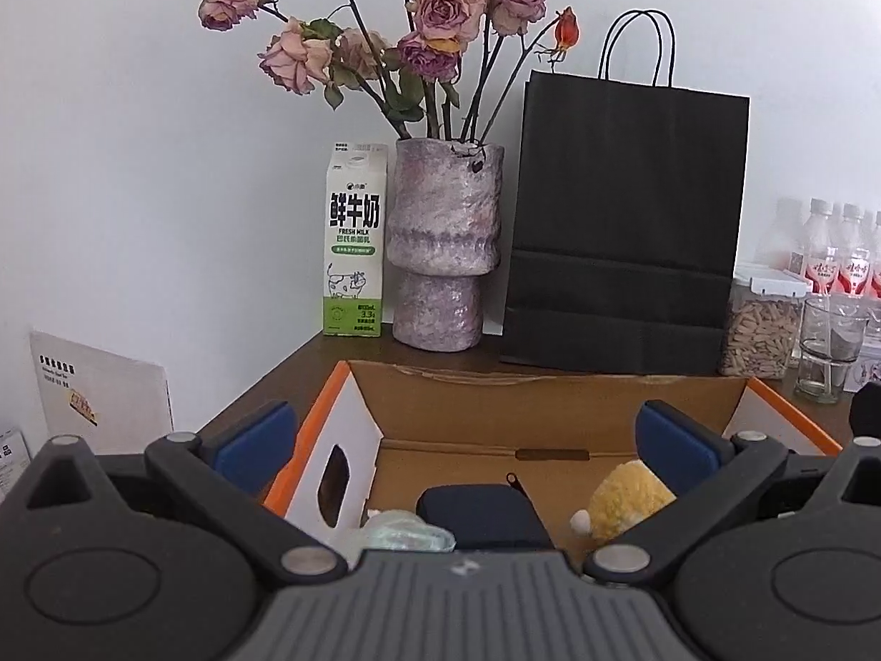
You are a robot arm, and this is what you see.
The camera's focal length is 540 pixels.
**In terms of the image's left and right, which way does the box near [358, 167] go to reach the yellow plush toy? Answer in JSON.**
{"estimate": "right"}

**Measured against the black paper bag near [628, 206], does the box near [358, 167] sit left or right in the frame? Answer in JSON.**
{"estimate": "left"}

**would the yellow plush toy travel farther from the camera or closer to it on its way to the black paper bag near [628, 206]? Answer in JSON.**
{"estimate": "farther"}

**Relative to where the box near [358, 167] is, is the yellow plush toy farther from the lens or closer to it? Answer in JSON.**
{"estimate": "closer"}

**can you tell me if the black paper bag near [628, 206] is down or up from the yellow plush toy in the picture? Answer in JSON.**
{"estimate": "up"}

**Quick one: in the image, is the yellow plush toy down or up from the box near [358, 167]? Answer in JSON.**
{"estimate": "down"}

